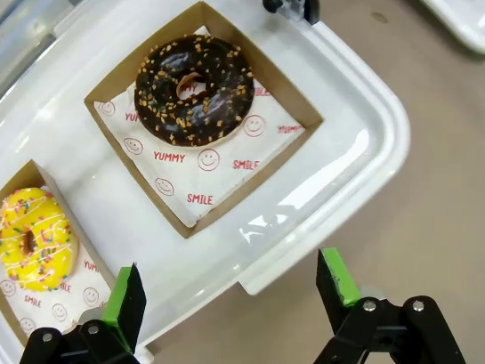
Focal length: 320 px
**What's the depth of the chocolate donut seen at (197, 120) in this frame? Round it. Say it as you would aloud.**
twenty-two centimetres

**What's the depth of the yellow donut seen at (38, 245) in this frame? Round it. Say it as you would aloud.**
twenty-three centimetres

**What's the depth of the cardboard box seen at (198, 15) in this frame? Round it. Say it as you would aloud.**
twenty-five centimetres

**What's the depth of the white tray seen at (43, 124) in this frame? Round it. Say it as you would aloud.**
twenty-eight centimetres

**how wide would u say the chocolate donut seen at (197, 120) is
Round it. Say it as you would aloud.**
nine centimetres

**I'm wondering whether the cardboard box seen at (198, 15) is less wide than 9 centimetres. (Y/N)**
N

